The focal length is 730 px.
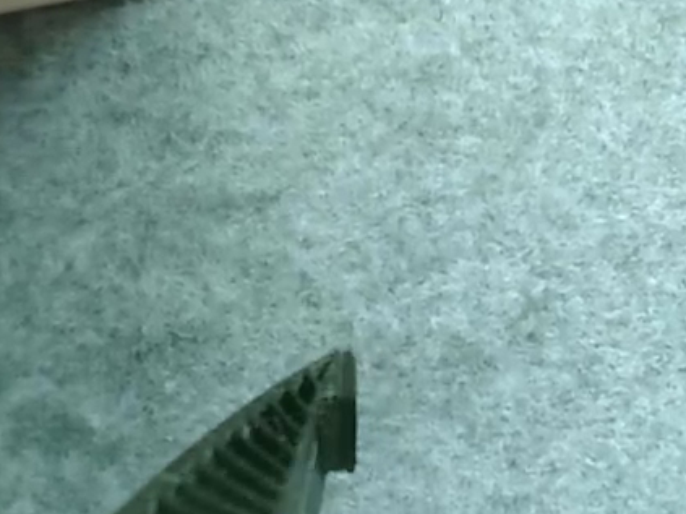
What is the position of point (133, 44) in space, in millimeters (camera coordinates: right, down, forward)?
(-50, -52, 181)

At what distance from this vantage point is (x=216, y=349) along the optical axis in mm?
164

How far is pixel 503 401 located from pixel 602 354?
26 mm

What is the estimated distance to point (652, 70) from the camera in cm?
18.0

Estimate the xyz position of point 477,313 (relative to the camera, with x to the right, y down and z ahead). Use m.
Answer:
(0.031, 0.013, 0.164)

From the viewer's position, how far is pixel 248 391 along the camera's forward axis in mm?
162

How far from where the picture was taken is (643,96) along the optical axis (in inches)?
7.00

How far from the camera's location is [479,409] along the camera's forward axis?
0.160m

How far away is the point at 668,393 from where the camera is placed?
16.2 cm

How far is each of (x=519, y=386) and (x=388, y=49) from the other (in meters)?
0.089

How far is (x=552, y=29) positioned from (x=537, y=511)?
4.60 inches

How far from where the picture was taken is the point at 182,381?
0.162 m

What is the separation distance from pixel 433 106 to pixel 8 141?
0.321 ft

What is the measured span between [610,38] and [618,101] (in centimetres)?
1.8

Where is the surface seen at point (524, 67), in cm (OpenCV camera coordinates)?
(4.6, -4.8, 18.0)

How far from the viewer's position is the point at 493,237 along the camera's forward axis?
16.8cm

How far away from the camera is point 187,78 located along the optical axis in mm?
179

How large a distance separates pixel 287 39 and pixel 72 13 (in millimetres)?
52
